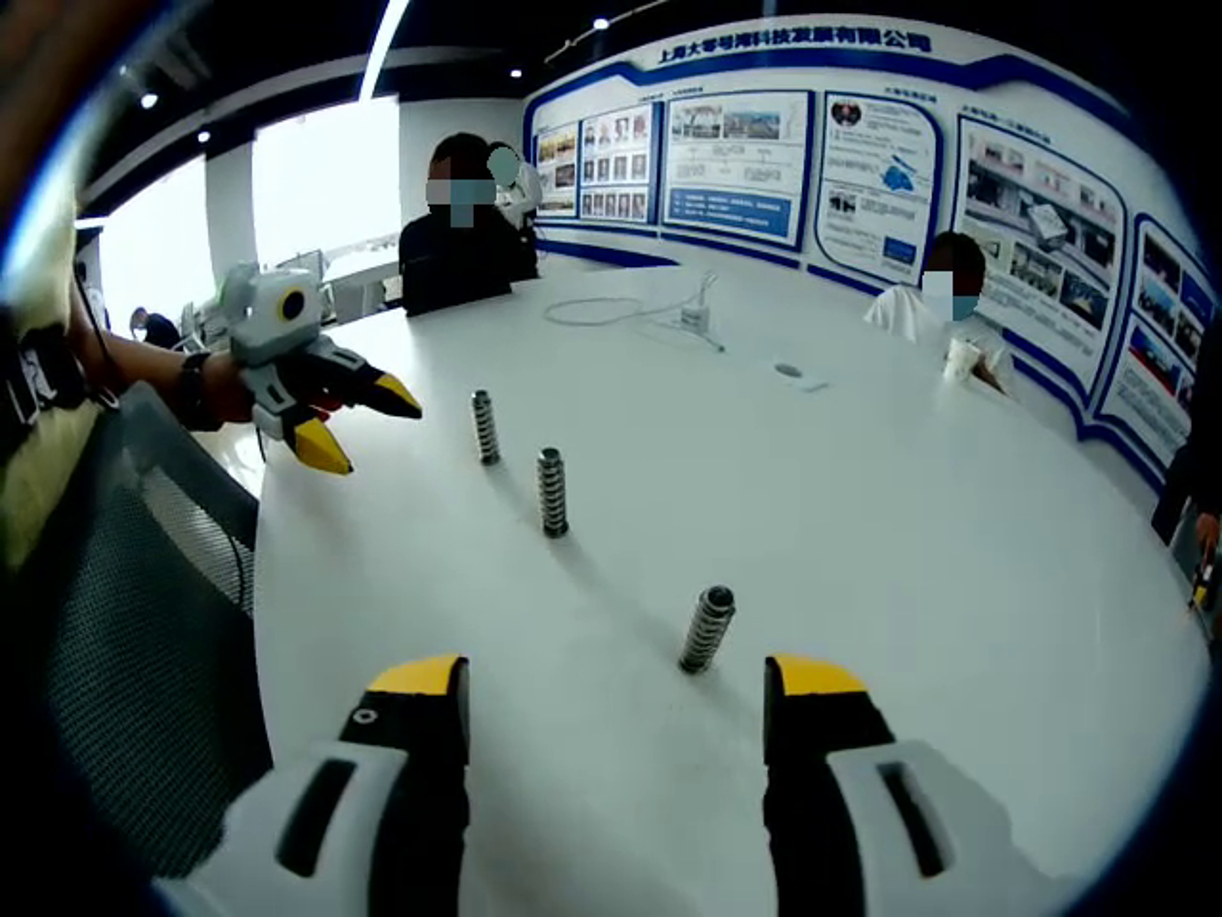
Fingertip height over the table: 5.8 cm.
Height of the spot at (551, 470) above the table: 5.1 cm.
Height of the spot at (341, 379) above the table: 7.6 cm.
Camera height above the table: 18.3 cm.
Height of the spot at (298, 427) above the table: 7.7 cm.
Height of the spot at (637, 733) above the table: 0.0 cm.
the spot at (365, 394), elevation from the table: 6.2 cm.
